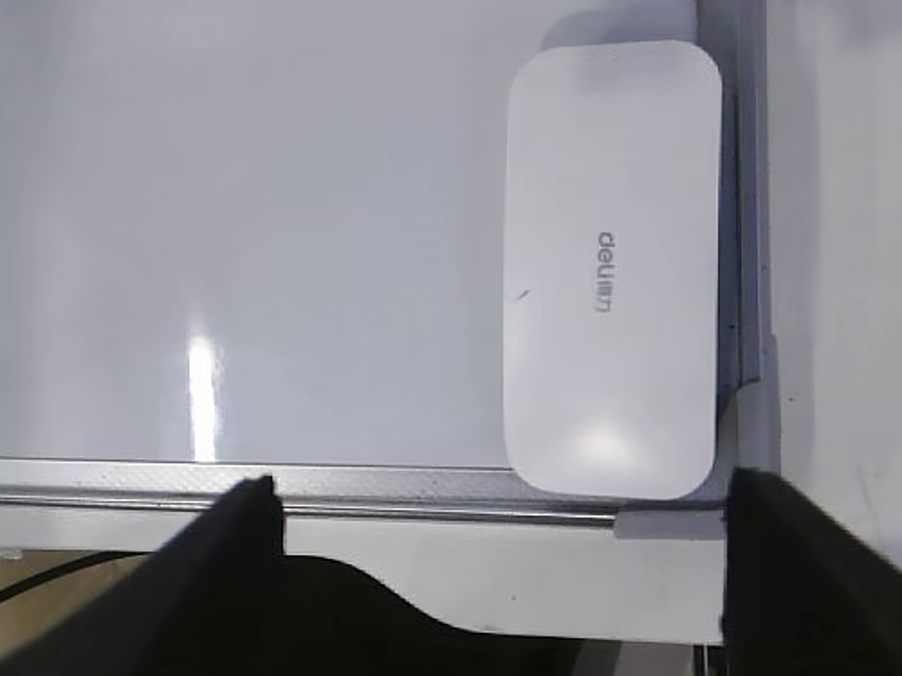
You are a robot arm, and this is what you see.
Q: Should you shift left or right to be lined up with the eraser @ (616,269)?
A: The eraser @ (616,269)? right.
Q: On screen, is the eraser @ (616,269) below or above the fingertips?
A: In the image, the eraser @ (616,269) is above the fingertips.
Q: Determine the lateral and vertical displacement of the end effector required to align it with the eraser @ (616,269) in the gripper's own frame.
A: It's 4.0 cm right and 2.1 cm down in the gripper's frame.
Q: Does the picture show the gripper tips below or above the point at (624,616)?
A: The gripper tips appear above the point at (624,616) in the picture.
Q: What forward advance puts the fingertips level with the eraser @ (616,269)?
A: Roughly 16.4 cm ahead of the tips.
